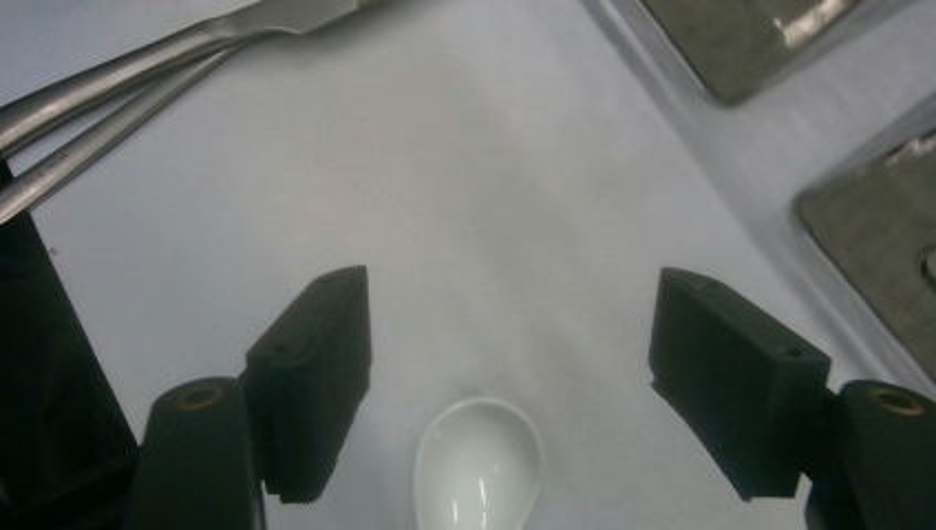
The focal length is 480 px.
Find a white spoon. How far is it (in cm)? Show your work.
Location: (480, 458)
Opposite edges: (416, 463), (541, 463)
Size in the image = 541 − 416 = 125 px
Actual size ≈ 4.6 cm
Depth = focal length × actual size ÷ size in the image = 480 × 4.6 ÷ 125 = 17.7 cm
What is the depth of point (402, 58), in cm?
20.4
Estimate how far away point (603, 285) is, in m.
0.191
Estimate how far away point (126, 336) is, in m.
0.176
